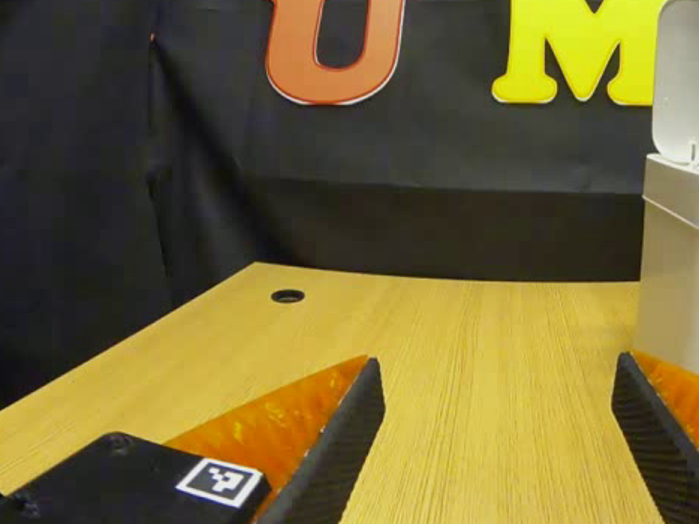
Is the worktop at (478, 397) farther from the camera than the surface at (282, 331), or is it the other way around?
surface at (282, 331)

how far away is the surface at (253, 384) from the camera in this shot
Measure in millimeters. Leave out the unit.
479

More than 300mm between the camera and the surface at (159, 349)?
Yep

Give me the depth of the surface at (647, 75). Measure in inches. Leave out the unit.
22.7

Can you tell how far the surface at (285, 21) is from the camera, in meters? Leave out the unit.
0.761

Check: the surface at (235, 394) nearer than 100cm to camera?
Yep

